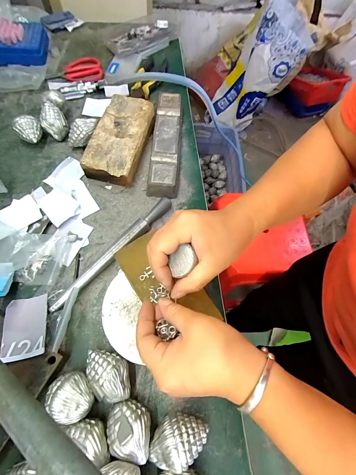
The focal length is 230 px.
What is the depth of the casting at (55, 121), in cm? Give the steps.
Edge pixels: (41, 107), (67, 134)
Real span ≈ 7.6 cm
Span in the image = √((67 − 41)² + (134 − 107)²) = 37 px
Depth = focal length × real span / span in the image = 230 × 7.6 / 37 = 47.2 cm
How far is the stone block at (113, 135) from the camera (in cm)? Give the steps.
Edge pixels: (132, 97), (103, 181)
Real span ≈ 17.5 cm
Span in the image = √((132 − 103)² + (181 − 97)²) = 89 px
Depth = focal length × real span / span in the image = 230 × 17.5 / 89 = 45.2 cm
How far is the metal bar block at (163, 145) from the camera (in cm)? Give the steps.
Edge pixels: (171, 93), (161, 197)
Real span ≈ 21.2 cm
Span in the image = √((171 − 161)² + (197 − 93)²) = 104 px
Depth = focal length × real span / span in the image = 230 × 21.2 / 104 = 46.9 cm
